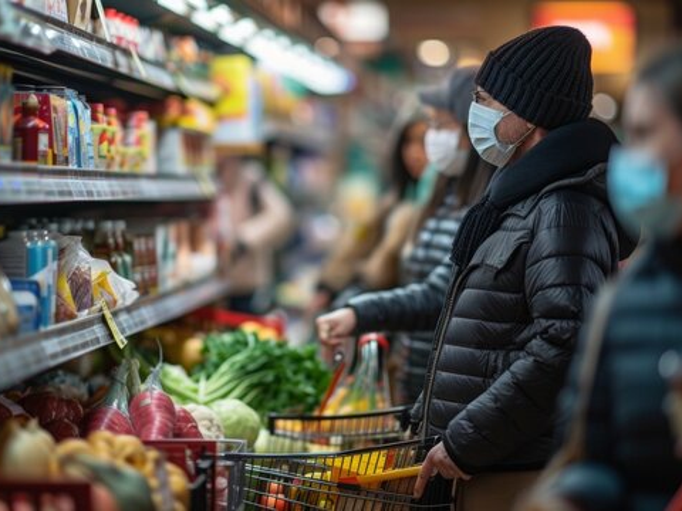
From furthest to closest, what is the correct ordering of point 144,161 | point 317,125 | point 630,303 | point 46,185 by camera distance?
point 317,125 > point 144,161 > point 46,185 > point 630,303

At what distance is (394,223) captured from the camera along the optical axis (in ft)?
22.5

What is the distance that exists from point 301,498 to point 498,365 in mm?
732

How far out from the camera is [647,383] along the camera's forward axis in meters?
2.48

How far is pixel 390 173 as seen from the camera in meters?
7.17

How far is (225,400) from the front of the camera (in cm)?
471

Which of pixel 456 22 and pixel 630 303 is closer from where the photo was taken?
pixel 630 303

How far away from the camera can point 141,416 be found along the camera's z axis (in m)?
3.87

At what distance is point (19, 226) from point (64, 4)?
2.37 ft

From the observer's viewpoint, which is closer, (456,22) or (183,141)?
(183,141)

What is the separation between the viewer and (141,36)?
509cm

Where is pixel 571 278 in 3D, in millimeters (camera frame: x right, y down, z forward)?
(663, 67, 3530)

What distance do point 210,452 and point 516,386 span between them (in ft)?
2.95

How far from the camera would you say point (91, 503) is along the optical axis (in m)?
2.63

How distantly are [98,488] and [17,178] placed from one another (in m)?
0.90

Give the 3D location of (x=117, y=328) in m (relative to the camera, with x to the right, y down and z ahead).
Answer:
(-0.75, 0.24, 4.09)

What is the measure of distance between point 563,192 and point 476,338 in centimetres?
51

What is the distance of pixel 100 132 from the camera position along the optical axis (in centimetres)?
429

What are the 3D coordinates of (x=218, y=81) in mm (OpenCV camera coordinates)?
(-717, -1016, 7143)

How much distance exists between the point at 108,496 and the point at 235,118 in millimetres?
4713

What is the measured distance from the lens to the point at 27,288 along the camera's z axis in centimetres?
327

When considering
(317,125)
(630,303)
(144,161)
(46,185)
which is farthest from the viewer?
(317,125)

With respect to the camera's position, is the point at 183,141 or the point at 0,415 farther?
the point at 183,141
